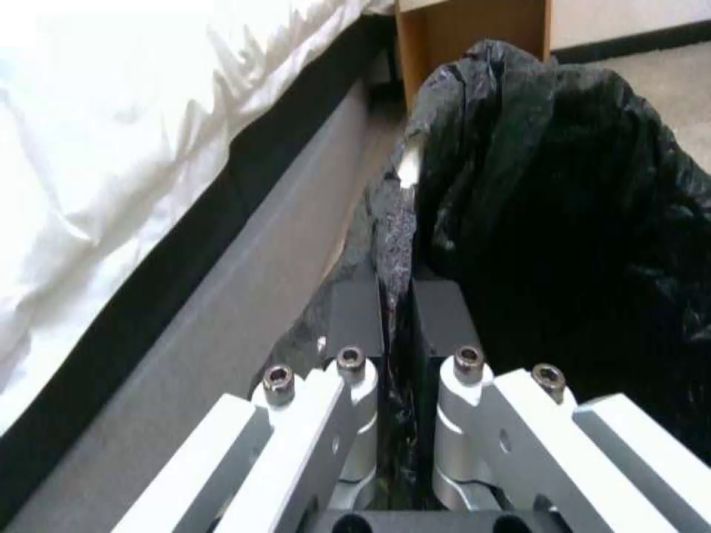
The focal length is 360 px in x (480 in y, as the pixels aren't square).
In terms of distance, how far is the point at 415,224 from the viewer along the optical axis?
0.388 ft

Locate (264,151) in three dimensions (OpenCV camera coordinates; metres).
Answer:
(-0.163, -0.153, 0.631)

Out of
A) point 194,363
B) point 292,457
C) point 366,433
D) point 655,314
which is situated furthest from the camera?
point 194,363

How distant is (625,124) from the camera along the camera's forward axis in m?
0.174

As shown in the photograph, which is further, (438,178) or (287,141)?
(287,141)

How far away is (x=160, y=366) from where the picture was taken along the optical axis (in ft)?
1.501

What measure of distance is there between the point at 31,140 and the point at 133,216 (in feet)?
0.334

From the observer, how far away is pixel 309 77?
0.755m

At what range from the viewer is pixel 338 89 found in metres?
0.900

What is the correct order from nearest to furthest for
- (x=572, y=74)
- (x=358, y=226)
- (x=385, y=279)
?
(x=385, y=279), (x=358, y=226), (x=572, y=74)

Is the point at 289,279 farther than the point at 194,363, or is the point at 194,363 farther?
the point at 289,279

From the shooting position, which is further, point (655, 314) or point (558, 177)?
point (655, 314)

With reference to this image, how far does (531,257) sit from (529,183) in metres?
0.039

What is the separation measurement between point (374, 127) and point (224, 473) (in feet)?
4.231

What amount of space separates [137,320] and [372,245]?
1.313ft

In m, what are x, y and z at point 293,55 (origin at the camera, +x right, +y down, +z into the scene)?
(-0.113, -0.281, 0.636)

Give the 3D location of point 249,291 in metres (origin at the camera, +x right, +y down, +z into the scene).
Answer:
(-0.177, 0.027, 0.590)

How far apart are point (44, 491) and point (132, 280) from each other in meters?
0.173

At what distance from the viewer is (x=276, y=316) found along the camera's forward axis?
65.6 cm

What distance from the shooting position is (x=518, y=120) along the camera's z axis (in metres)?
0.161

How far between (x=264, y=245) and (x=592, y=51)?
1.193 m

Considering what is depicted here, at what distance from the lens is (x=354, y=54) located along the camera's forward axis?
0.983 metres

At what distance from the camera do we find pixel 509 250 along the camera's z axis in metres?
0.198
